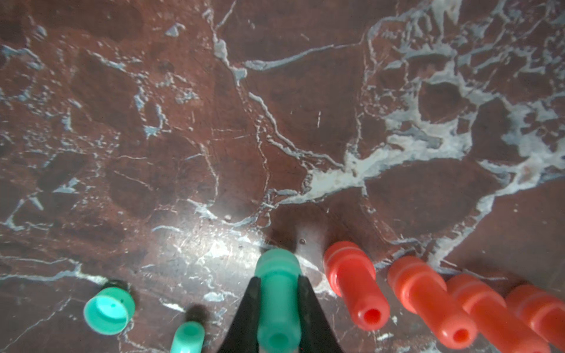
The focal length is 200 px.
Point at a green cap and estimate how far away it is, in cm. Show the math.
Pixel: (109, 310)
Edge pixels: (95, 295), (125, 326)
Size in the image = √((125 - 95)² + (326 - 295)²) = 43 px
Real size ≈ 2.7 cm
Depth = focal length · real size / size in the image = 200 · 2.7 / 43 = 12.6 cm
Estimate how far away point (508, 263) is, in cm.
12.5
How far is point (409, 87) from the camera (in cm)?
10.6
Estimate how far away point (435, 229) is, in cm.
12.1
